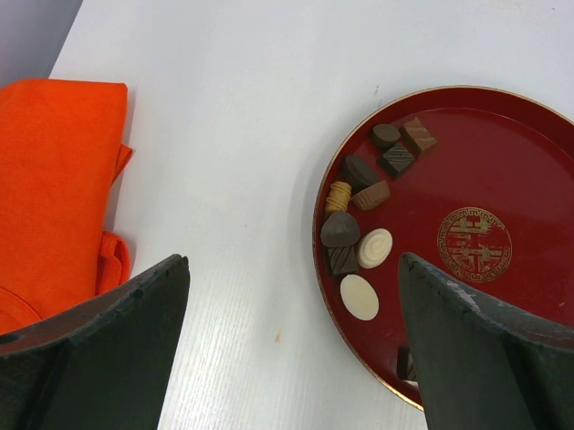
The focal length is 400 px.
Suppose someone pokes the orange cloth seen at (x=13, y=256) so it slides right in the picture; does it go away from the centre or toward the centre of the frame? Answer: toward the centre
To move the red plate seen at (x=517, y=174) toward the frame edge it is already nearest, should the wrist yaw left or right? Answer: left
